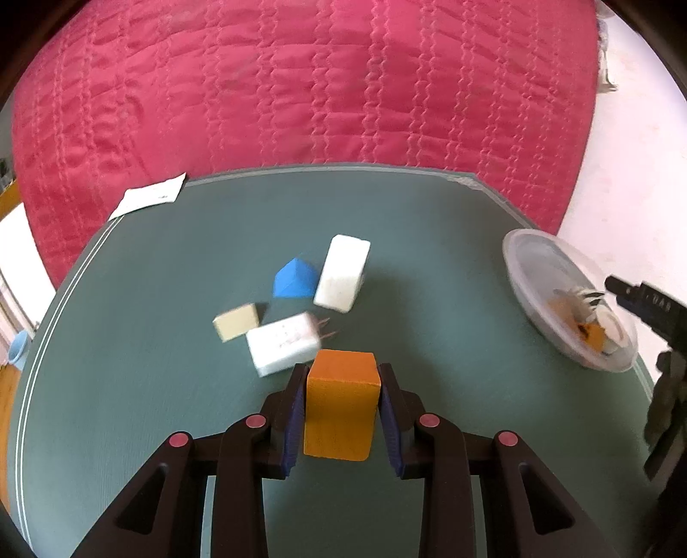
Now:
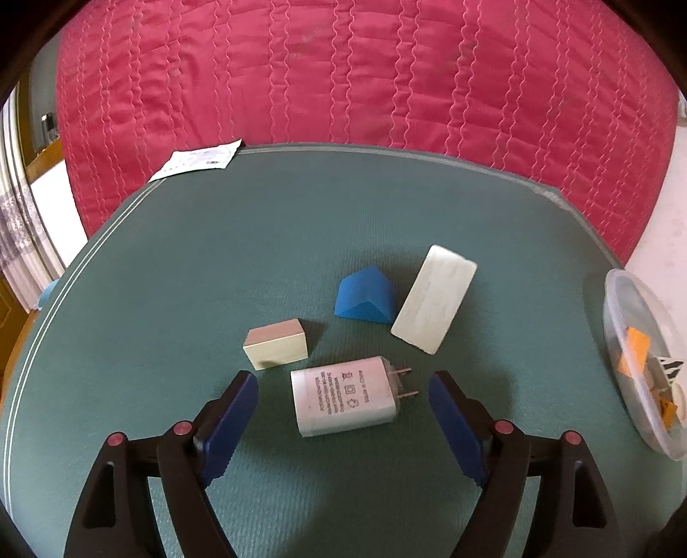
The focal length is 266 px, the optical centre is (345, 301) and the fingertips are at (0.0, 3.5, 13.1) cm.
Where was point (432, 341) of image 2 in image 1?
[344, 303]
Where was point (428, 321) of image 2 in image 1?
[339, 290]
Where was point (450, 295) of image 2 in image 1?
[352, 268]
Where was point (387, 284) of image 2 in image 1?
[310, 270]
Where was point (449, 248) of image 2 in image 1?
[350, 234]
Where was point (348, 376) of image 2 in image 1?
[282, 327]
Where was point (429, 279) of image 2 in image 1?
[335, 260]
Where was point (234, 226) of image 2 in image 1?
[190, 247]
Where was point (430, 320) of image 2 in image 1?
[341, 290]
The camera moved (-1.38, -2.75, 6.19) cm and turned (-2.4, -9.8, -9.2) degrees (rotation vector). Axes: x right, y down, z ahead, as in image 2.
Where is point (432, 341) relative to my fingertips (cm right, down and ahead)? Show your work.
In image 1: (344, 303)
Lens distortion: small
With the camera's turn undone = (344, 303) rotated by (2.4, 9.8, 9.2) degrees = (390, 295)
Shift in y = 295 - 341 = -46 px
Pixels from centre = 295 - 301 = -6 px
Depth = (focal length * move down - pixels from centre * move ahead) / shift = (266 * (-2.75) - (-6) * 6.19) / (-46) = (-731.5 - (-37.14)) / (-46) = -694.36 / (-46) = 15.1 cm
Right of the camera: about 5.2 cm
Down from the camera: about 2.4 cm
Offset = (right, down, depth) - fingertips = (5.2, 2.4, 15.1) - (0.0, 3.5, 13.1) = (5.2, -1.1, 2.0) cm
Between the fingers? no
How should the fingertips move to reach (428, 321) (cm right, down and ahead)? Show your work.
In image 1: (339, 290)
Lens distortion: small
With the camera's turn undone = (339, 290) rotated by (2.4, 9.8, 9.2) degrees = (387, 282)
Shift in x = 387 - 428 = -41 px
Pixels from centre = 387 - 345 = 42 px
Depth = (focal length * move right - pixels from centre * move ahead) / shift = (266 * (-1.38) - 42 * 6.19) / (-41) = (-367.08 - 259.98) / (-41) = -627.06 / (-41) = 15.3 cm
Right of the camera: about 5.0 cm
Down from the camera: about 1.2 cm
Offset = (right, down, depth) - fingertips = (5.0, 1.2, 15.3) - (0.0, 3.5, 13.1) = (5.0, -2.3, 2.2) cm
Between the fingers? no
